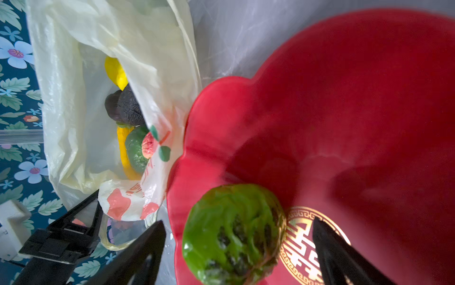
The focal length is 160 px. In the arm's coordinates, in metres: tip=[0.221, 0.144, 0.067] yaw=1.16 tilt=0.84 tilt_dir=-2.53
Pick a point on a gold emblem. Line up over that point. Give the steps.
Gold emblem: at (299, 244)
Spot straight below the gripper: (235, 229)
Error right in the picture ≈ 0.015 m
Error up in the picture ≈ -0.030 m
Picture right, in the arm's axes = (cos(yaw), sin(yaw)) = (cos(1.16), sin(1.16)) = (0.399, 0.917)
Picture up, in the arm's axes = (-sin(yaw), cos(yaw)) = (-0.917, 0.399)
Move = error right × picture right + error up × picture up = 0.015 × (0.399, 0.917) + (-0.030) × (-0.917, 0.399) = (0.033, 0.002) m
Target = tip + move = (0.221, 0.144) + (0.033, 0.002) = (0.254, 0.146) m
Length of the move = √(0.033² + 0.002²) = 0.033 m
Lined up before the move (within 0.02 m)? 0.033 ≥ 0.02, so no
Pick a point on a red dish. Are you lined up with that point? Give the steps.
Red dish: at (357, 111)
Spot straight below the gripper: (235, 229)
Error right in the picture ≈ 0.050 m
Error up in the picture ≈ 0.065 m
Picture right, in the arm's axes = (cos(yaw), sin(yaw)) = (cos(1.16), sin(1.16)) = (0.399, 0.917)
Picture up, in the arm's axes = (-sin(yaw), cos(yaw)) = (-0.917, 0.399)
Move = error right × picture right + error up × picture up = 0.050 × (0.399, 0.917) + 0.065 × (-0.917, 0.399) = (-0.040, 0.072) m
Target = tip + move = (0.221, 0.144) + (-0.040, 0.072) = (0.181, 0.216) m
Length of the move = √((-0.040)² + 0.072²) = 0.082 m
Lined up (within 0.02 m)? 0.082 ≥ 0.02, so no
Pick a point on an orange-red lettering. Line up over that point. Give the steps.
Orange-red lettering: at (134, 189)
Spot straight below the gripper: (235, 229)
Error right in the picture ≈ -0.195 m
Error up in the picture ≈ -0.027 m, ignoring height (the point only appears above the landing spot because of the viewpoint)
Picture right, in the arm's axes = (cos(yaw), sin(yaw)) = (cos(1.16), sin(1.16)) = (0.399, 0.917)
Picture up, in the arm's axes = (-sin(yaw), cos(yaw)) = (-0.917, 0.399)
Move = error right × picture right + error up × picture up = -0.195 × (0.399, 0.917) + (-0.027) × (-0.917, 0.399) = (-0.053, -0.190) m
Target = tip + move = (0.221, 0.144) + (-0.053, -0.190) = (0.168, -0.046) m
Length of the move = √((-0.053)² + (-0.190)²) = 0.197 m
Lined up before the move (within 0.02 m)? 0.197 ≥ 0.02, so no
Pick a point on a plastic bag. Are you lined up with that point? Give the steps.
Plastic bag: at (74, 111)
Spot straight below the gripper: (235, 229)
Error right in the picture ≈ -0.263 m
Error up in the picture ≈ 0.077 m
Picture right, in the arm's axes = (cos(yaw), sin(yaw)) = (cos(1.16), sin(1.16)) = (0.399, 0.917)
Picture up, in the arm's axes = (-sin(yaw), cos(yaw)) = (-0.917, 0.399)
Move = error right × picture right + error up × picture up = -0.263 × (0.399, 0.917) + 0.077 × (-0.917, 0.399) = (-0.176, -0.210) m
Target = tip + move = (0.221, 0.144) + (-0.176, -0.210) = (0.045, -0.066) m
Length of the move = √((-0.176)² + (-0.210)²) = 0.274 m
Lined up (within 0.02 m)? 0.274 ≥ 0.02, so no
